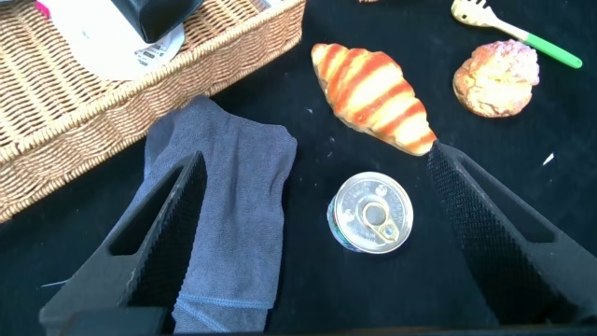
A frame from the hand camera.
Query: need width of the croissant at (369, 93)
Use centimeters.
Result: Looks like 7.2 centimeters.
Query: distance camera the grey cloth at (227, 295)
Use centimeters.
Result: About 23.1 centimeters from the camera.
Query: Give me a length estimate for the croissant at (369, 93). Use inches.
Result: Around 4.7 inches, longest side.
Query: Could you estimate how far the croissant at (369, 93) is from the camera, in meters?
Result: About 0.277 meters.
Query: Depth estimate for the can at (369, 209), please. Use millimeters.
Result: Estimated at 246 millimeters.
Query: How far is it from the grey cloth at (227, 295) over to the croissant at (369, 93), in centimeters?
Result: Roughly 21.1 centimeters.
